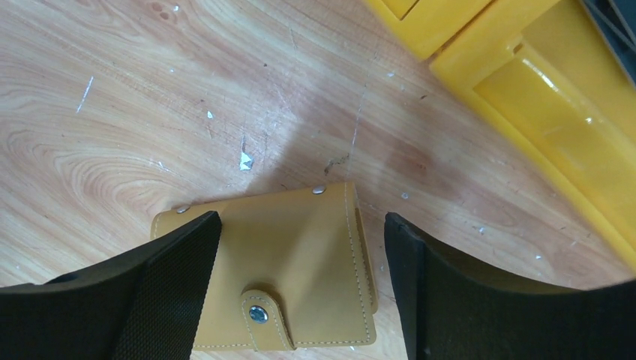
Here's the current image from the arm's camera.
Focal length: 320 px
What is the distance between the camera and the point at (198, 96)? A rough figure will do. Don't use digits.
one hundred fifty-nine millimetres
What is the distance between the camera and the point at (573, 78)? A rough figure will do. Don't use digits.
one hundred twenty-nine millimetres
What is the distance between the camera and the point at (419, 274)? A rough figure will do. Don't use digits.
one hundred one millimetres
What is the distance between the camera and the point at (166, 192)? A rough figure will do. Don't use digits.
one hundred seventy-five millimetres
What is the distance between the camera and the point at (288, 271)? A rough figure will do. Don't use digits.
one hundred forty-eight millimetres
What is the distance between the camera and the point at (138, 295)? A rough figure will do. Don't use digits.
eighty-one millimetres
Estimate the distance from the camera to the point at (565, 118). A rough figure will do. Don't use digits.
ninety-seven millimetres
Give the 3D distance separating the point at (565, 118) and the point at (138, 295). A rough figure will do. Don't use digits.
one hundred thirty-one millimetres
